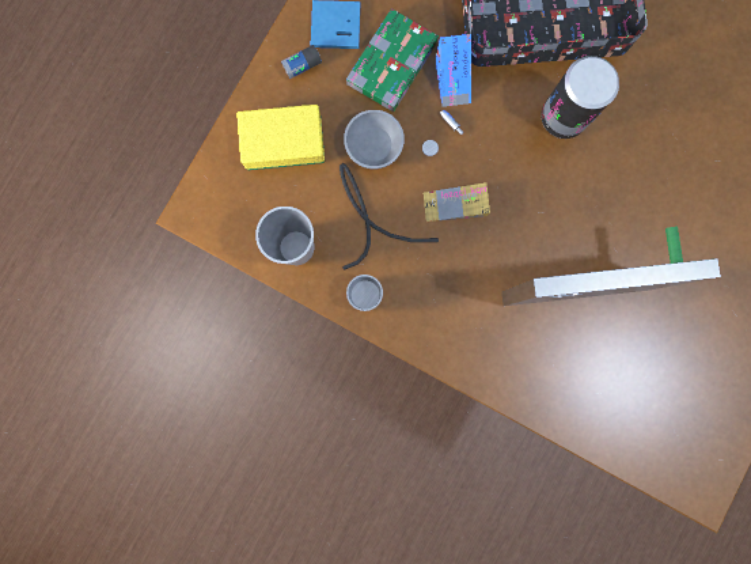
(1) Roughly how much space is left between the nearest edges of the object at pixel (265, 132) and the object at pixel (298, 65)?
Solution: 49 millimetres
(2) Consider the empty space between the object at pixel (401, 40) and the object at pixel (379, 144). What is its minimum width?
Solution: 14 millimetres
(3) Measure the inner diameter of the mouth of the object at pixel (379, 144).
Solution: 74 millimetres
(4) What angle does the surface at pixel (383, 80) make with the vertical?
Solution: 90 deg
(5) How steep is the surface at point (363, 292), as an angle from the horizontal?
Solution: 0 deg
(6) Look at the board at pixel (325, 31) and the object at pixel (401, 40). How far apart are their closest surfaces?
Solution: 13 millimetres
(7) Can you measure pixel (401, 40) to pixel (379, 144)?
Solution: 146 millimetres
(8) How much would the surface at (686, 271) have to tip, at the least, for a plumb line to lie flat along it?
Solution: 90 deg
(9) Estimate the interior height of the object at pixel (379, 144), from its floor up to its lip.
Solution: 23 millimetres
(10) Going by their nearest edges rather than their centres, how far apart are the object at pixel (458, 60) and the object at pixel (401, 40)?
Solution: 11 millimetres
